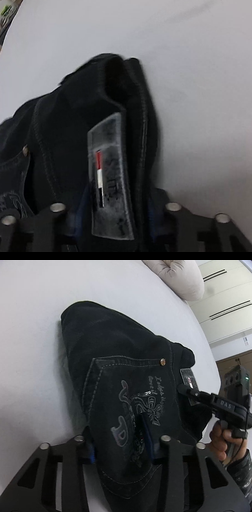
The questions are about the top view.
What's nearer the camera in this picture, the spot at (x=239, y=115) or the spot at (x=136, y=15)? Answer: spot at (x=239, y=115)
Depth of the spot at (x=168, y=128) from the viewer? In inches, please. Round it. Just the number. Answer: 6
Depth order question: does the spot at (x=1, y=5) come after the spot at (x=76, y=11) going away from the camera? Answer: yes
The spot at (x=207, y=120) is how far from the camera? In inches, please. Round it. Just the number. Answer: 5
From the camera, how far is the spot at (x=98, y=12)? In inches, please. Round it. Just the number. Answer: 10
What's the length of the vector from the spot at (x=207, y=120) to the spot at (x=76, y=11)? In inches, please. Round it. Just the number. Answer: 14
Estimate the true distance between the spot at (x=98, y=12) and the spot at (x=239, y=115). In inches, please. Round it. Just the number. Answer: 11
